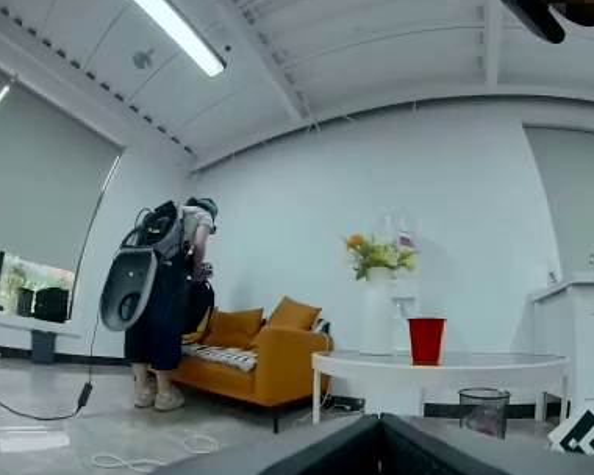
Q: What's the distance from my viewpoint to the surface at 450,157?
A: 1.69 meters
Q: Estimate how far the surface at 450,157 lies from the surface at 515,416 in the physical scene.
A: 2.02 meters
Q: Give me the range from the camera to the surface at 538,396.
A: 0.66 meters
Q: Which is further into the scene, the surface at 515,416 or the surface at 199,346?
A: the surface at 199,346
